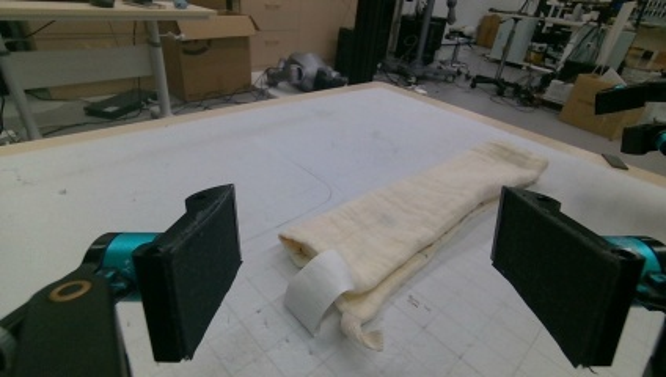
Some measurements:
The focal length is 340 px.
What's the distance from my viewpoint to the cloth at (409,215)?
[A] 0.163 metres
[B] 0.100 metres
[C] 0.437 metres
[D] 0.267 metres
[D]

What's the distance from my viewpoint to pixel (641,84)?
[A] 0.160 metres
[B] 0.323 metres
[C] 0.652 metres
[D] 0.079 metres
[B]

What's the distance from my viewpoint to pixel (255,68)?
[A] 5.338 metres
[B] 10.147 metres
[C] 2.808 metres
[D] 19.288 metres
[C]

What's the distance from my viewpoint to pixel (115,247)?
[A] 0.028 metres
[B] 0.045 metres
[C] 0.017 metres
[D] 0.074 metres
[D]

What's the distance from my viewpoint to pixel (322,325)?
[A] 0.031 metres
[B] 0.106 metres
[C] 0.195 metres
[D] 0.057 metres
[C]

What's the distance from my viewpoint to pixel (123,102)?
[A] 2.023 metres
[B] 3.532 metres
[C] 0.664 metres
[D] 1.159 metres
[A]

